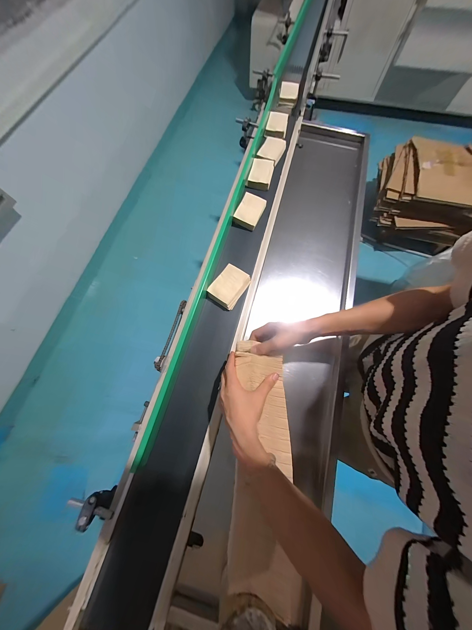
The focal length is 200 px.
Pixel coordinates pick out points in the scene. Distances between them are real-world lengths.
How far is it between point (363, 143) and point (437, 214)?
0.962m

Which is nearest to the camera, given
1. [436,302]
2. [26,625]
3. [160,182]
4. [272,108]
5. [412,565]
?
[412,565]

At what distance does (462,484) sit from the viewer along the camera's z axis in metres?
0.177

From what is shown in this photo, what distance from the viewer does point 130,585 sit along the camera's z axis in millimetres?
365

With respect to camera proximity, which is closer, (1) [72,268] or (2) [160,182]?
(1) [72,268]

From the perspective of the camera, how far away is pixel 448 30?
53.34 inches

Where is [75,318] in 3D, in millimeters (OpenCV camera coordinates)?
(-889, 17, 1111)

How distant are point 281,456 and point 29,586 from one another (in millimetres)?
1459

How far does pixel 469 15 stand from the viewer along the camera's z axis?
128.2 cm

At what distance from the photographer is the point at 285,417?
1.262 feet

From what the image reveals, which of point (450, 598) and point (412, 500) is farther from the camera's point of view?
point (412, 500)

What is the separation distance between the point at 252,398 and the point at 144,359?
1.128 meters

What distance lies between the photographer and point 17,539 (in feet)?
3.058

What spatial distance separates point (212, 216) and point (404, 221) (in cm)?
141.4

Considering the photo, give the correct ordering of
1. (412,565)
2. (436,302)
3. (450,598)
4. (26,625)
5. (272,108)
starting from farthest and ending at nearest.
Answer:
(26,625), (272,108), (436,302), (412,565), (450,598)

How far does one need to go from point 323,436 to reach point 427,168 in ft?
5.510

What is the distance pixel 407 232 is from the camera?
1.400 metres

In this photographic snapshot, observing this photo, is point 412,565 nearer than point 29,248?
Yes

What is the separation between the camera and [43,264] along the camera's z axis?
103.8cm

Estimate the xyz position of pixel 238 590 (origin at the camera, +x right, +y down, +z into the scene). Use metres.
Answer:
(0.003, 0.419, 0.306)

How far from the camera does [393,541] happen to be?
0.258 meters

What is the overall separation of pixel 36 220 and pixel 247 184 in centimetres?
108.9

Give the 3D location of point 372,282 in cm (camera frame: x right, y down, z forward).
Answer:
(100.8, -24.3, 148.9)
